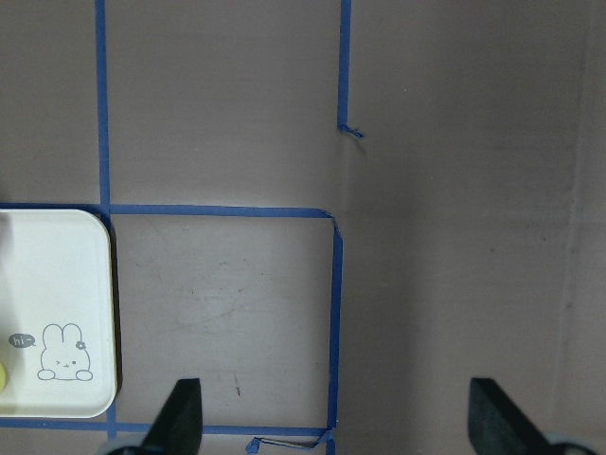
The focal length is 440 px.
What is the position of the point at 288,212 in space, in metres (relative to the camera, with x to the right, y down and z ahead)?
(-0.017, -0.017, 0.450)

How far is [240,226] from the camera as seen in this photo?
0.452m

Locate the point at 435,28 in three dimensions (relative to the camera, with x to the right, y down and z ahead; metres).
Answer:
(0.126, -0.195, 0.428)

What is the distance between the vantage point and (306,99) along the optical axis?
436mm

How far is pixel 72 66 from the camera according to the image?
434 mm

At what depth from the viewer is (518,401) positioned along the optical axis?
47.3 centimetres

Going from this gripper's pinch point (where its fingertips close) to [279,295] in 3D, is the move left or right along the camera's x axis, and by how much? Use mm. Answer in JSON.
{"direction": "left", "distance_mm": 39}

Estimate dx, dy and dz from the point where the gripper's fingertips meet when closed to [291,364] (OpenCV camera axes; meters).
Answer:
(-0.028, 0.087, 0.309)

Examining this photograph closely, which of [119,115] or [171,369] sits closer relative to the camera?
[119,115]

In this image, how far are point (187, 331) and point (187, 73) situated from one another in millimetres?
264

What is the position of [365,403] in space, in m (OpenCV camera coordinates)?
(0.065, 0.188, 0.474)

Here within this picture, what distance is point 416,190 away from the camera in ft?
1.465

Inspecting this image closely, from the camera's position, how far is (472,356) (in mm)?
467

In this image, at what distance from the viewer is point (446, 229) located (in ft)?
1.480

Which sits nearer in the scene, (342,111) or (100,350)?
(342,111)

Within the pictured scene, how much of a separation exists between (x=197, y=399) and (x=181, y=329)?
344 millimetres

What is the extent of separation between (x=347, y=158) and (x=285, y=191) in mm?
71

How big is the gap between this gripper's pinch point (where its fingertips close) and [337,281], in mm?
299

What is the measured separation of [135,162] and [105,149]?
0.033 metres

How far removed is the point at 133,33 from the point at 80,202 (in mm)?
176

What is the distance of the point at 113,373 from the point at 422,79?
17.30 inches

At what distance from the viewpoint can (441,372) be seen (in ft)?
1.541

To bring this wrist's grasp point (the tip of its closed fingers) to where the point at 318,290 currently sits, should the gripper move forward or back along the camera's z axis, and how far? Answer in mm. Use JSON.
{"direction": "forward", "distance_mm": 299}

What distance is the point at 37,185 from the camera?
1.469ft
